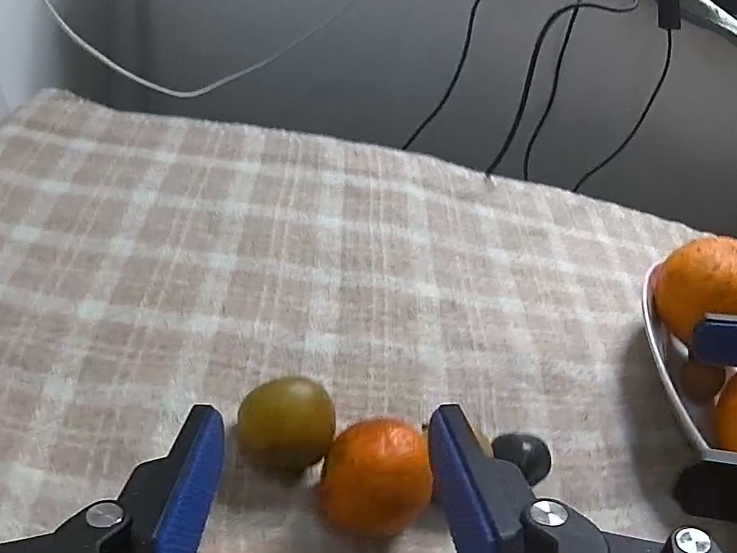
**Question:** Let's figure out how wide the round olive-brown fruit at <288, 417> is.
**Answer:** 31 mm

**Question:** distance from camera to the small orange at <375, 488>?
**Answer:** 139 mm

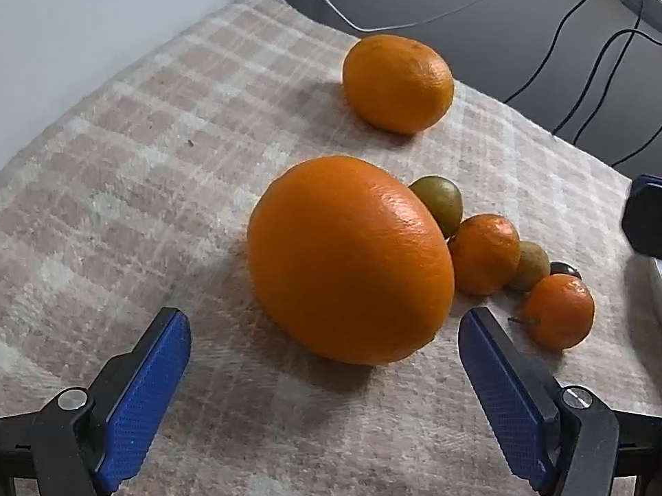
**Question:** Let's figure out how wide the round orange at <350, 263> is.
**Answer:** 71 mm

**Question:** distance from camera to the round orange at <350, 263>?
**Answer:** 119 mm

